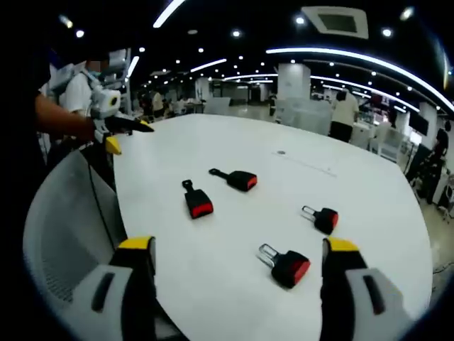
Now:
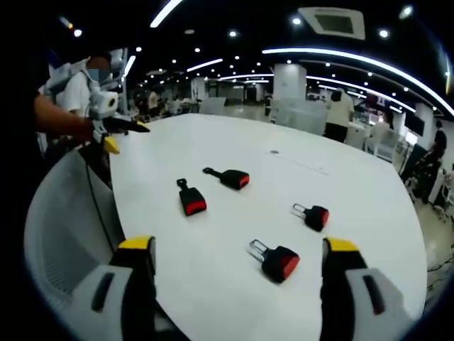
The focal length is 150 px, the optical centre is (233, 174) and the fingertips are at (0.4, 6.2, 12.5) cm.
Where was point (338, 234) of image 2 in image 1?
[342, 235]
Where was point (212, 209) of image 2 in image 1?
[219, 211]
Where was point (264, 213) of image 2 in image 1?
[272, 215]
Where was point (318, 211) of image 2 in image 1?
[327, 213]
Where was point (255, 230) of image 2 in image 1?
[263, 233]
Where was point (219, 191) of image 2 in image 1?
[226, 193]
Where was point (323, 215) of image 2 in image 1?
[332, 218]
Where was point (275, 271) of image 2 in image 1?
[285, 276]
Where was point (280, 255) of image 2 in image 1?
[291, 260]
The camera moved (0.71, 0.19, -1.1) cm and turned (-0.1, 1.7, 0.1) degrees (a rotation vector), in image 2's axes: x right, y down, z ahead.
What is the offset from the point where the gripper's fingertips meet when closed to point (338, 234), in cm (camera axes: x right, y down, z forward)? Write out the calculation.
In image 1: (342, 235)
Lens distortion: too large to triangulate
Depth ≈ 24.5 cm
Right of the camera ≈ 22.5 cm
Down from the camera ≈ 12.9 cm
Offset = (right, down, depth) - fingertips = (22.5, 12.9, 24.5) - (0.4, 6.2, 12.5) = (22.1, 6.7, 12.0) cm
Is that point where the fingertips would close? no
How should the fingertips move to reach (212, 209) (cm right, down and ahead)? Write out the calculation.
In image 1: (219, 211)
Lens distortion: small
Without the rotation = (219, 211) rotated by (0.1, -1.7, -0.1) degrees = (215, 211)
Parallax in x = 215 - 212 = 3 px, too small to triangulate
Depth ≈ 32.7 cm
Right of the camera ≈ -4.6 cm
Down from the camera ≈ 7.9 cm
Offset = (right, down, depth) - fingertips = (-4.6, 7.9, 32.7) - (0.4, 6.2, 12.5) = (-5.0, 1.7, 20.2) cm
Is that point where the fingertips would close? no
